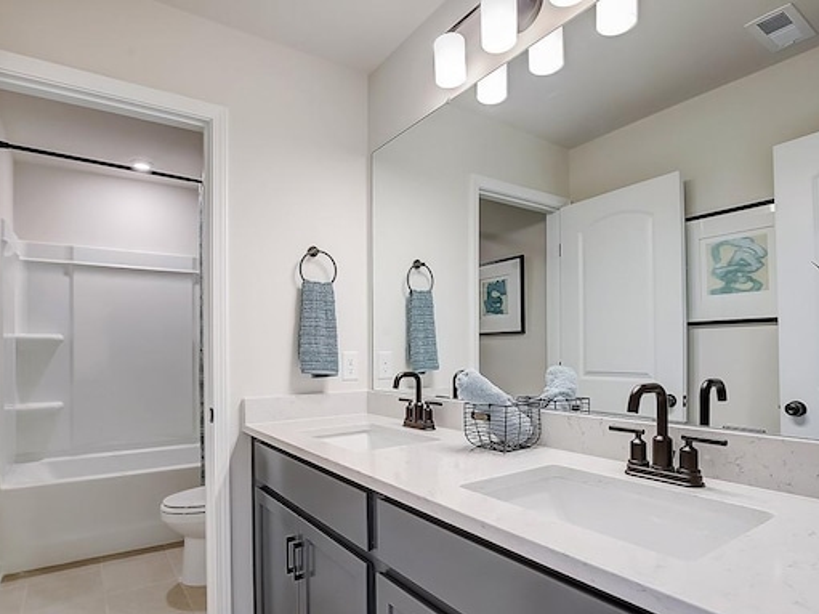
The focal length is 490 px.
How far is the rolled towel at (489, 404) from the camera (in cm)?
134.9
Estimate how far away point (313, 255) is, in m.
2.010
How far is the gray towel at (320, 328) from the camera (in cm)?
196.8
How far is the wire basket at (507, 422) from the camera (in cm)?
135.5
